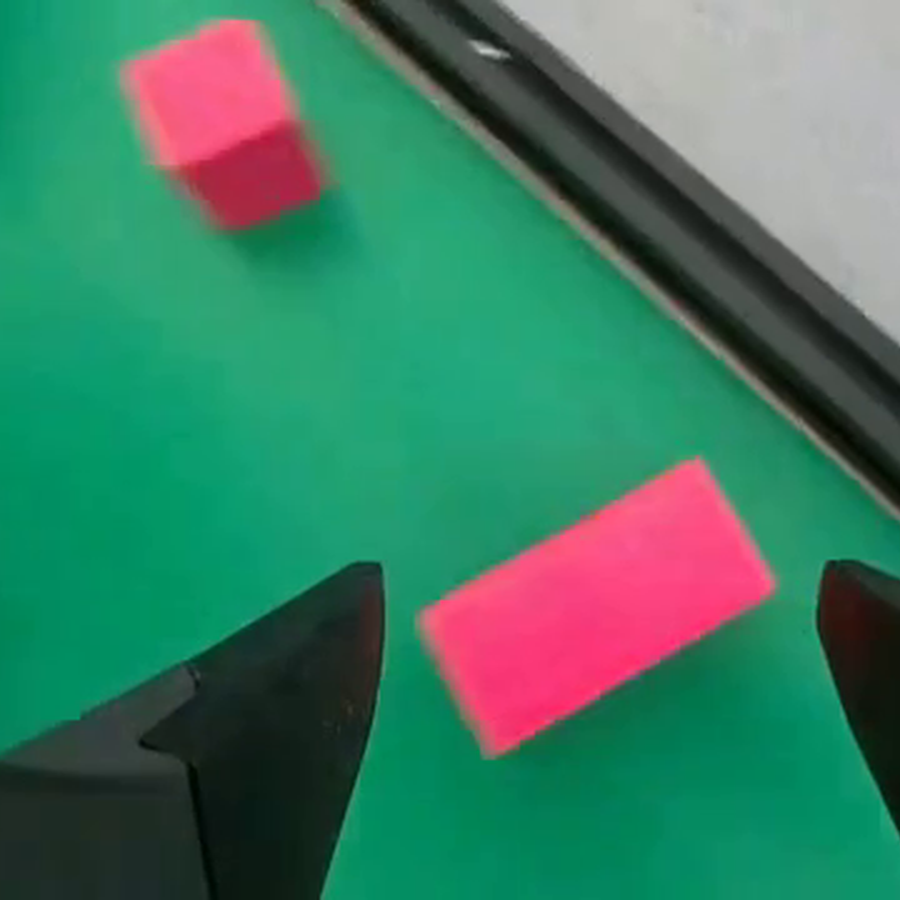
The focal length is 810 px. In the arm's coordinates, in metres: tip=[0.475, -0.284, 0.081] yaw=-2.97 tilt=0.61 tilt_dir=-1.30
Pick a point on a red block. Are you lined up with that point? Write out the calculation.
Red block: at (633, 583)
Spot straight below the gripper: (597, 609)
Error right in the picture ≈ 0.007 m
Error up in the picture ≈ 0.004 m
Picture right, in the arm's axes = (cos(yaw), sin(yaw)) = (cos(-2.97), sin(-2.97)) = (-0.985, -0.171)
Picture up, in the arm's axes = (-sin(yaw), cos(yaw)) = (0.171, -0.985)
Move = error right × picture right + error up × picture up = 0.007 × (-0.985, -0.171) + 0.004 × (0.171, -0.985) = (-0.006, -0.005) m
Target = tip + move = (0.475, -0.284) + (-0.006, -0.005) = (0.469, -0.289) m
Length of the move = √((-0.006)² + (-0.005)²) = 0.008 m
Lined up (within 0.02 m)? 0.008 < 0.02, so yes
